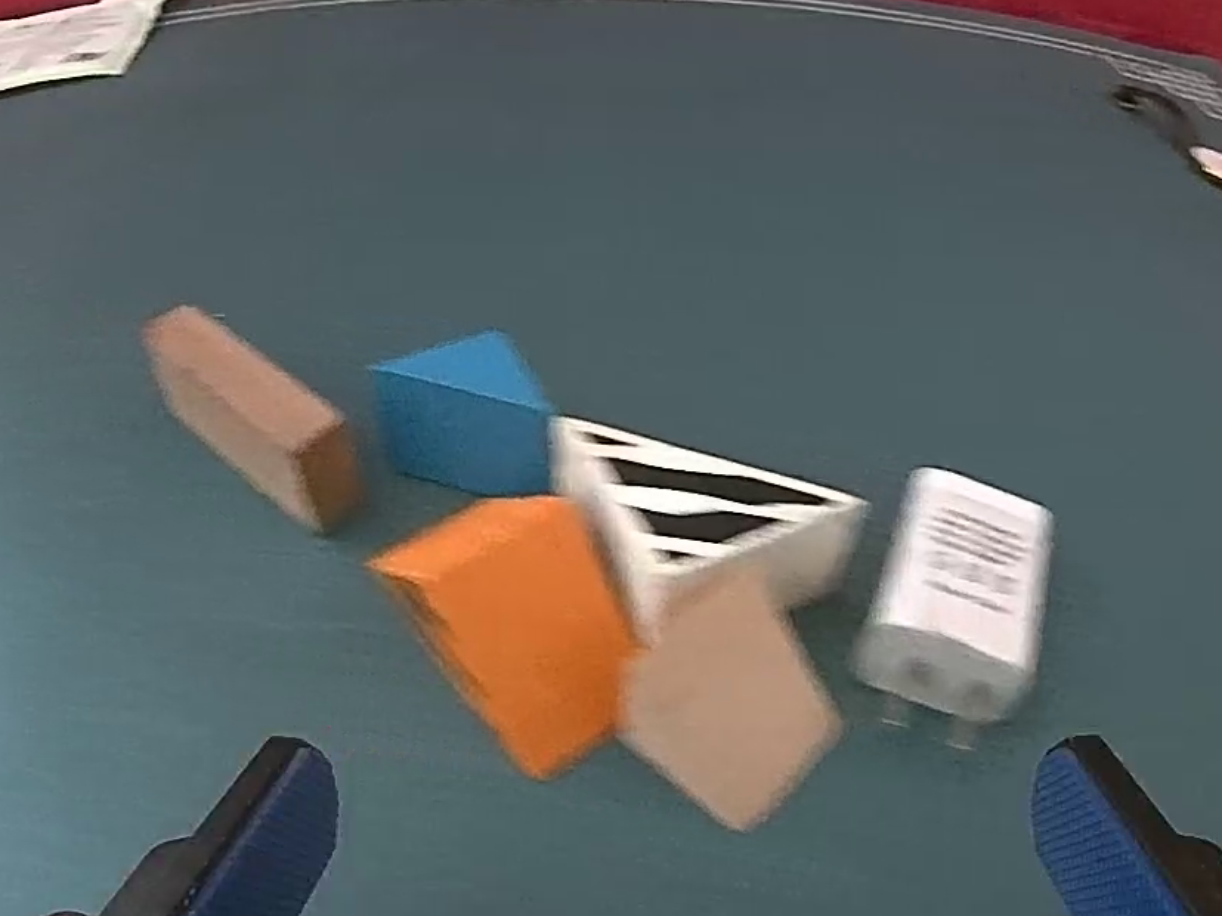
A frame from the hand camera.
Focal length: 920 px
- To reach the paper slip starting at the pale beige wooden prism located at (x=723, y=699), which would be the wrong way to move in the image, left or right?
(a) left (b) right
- (b) right
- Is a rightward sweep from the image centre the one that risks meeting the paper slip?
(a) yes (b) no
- (b) no
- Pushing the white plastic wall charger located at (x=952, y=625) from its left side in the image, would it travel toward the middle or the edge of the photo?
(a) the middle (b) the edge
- (b) the edge
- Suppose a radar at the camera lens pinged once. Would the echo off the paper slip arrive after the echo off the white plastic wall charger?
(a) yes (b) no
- (a) yes
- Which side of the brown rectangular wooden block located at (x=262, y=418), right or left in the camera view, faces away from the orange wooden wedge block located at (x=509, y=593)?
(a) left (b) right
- (a) left
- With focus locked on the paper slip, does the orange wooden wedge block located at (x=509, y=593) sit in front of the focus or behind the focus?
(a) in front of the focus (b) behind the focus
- (a) in front of the focus
